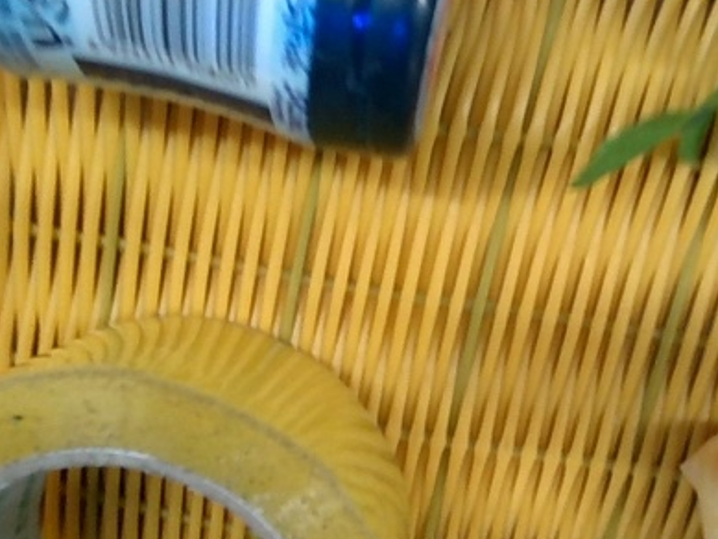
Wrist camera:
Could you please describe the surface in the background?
Yellow woven wicker or straw
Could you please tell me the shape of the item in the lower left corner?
A round ring
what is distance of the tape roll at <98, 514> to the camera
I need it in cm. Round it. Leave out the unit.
19
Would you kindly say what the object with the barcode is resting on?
The object with the barcode is resting on a yellow woven surface.
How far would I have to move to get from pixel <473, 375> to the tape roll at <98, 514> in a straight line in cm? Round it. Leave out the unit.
11
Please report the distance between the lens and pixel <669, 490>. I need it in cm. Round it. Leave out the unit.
17
